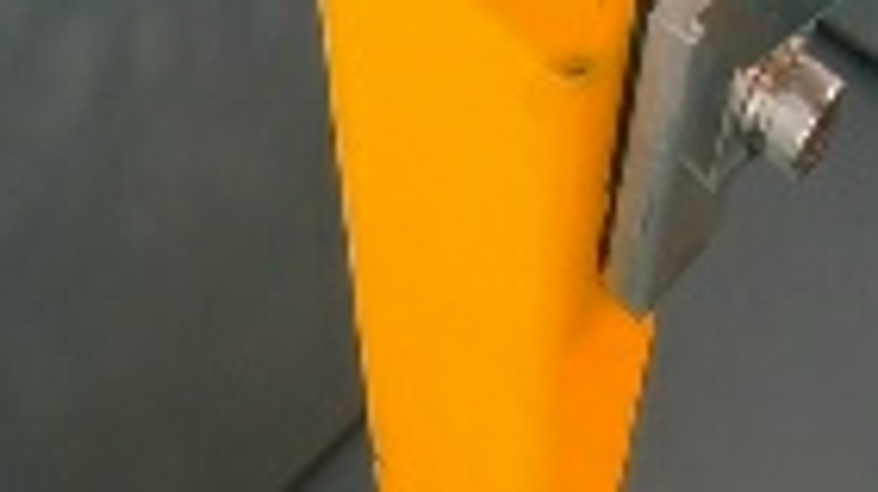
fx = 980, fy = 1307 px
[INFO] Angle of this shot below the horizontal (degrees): 47
